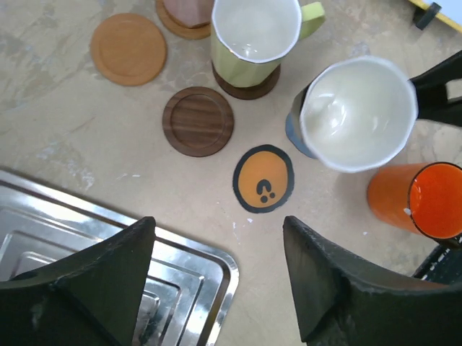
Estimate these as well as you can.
Q: In this shot, which object is closer to the gripper's fingertips, the dark coaster at (250, 93) or the silver tray at (47, 223)?
1) the dark coaster
2) the silver tray
A: 1)
Q: As the image shows it, is the silver tray at (47, 223) left or right of the yellow mug?
1) right
2) left
A: 2)
Q: In this wrist camera shot, should the brown coaster at (128, 46) be moved to the right or to the left to line up with the gripper?
1) left
2) right
A: 2)
Q: can you tell me if the yellow mug is down or up from the dark coaster at (250, 93) in the picture?
1) up
2) down
A: 1)
Q: Considering only the image's vertical axis, to reach the silver tray at (47, 223), which way does the brown coaster at (128, 46) need to move?
1) down
2) up
A: 1)
